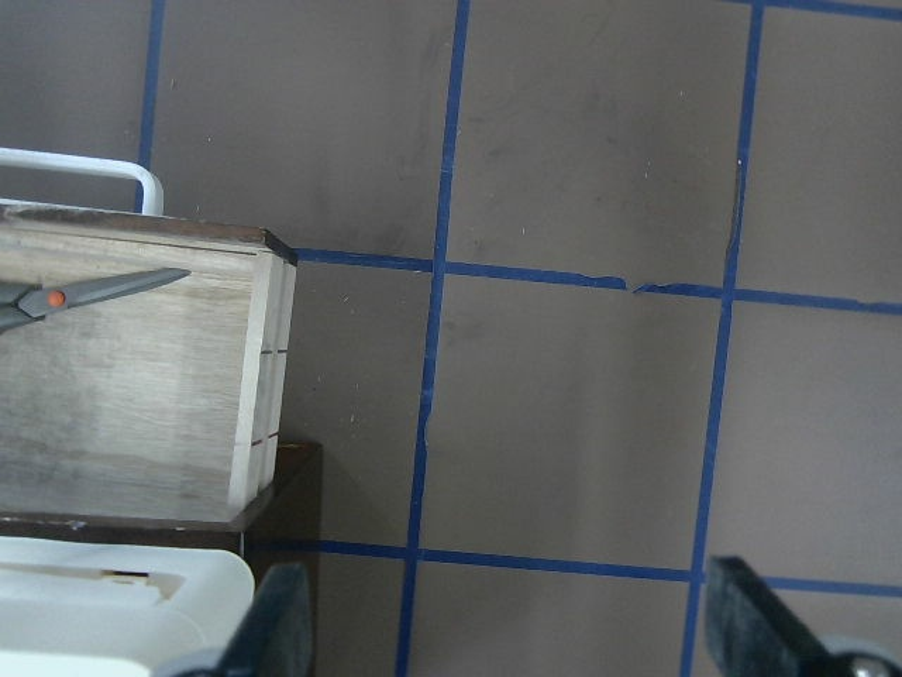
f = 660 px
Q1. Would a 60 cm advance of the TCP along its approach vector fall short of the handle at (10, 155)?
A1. nope

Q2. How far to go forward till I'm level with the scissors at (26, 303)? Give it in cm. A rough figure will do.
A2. approximately 25 cm

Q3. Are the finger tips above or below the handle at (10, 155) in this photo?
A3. below

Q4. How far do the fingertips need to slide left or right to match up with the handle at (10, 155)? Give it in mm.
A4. 271 mm to the left

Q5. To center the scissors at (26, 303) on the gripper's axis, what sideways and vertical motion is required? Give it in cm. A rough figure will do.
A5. 28 cm to the left and 5 cm up

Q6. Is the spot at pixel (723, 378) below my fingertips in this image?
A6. nope

